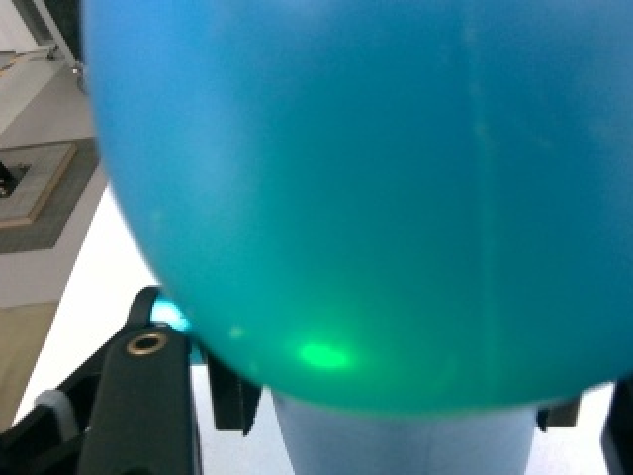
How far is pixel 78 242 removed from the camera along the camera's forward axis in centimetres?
136.4

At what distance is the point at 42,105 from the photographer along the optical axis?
84.87 inches

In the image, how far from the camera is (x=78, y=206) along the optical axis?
149.4 cm

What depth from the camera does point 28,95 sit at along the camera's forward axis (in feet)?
7.467

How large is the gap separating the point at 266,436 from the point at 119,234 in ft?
0.510

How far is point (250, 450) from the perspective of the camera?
160mm

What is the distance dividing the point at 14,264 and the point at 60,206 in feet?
0.857

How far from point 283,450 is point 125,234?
6.35 inches

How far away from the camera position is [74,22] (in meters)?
1.984

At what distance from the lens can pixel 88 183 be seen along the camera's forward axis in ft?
5.232

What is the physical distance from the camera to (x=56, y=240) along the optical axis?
1382 mm

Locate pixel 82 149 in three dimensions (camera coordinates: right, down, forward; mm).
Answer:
(-954, -360, 1787)

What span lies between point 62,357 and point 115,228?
0.281ft

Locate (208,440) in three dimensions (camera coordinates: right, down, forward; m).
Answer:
(-0.041, 0.077, 0.165)

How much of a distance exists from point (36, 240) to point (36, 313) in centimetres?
120.0

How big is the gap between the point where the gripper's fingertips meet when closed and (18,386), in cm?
34.9

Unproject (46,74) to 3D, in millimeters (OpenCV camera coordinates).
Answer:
(-1520, -922, 2471)

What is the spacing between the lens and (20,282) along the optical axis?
4.151ft

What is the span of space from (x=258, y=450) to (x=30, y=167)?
1.894 metres
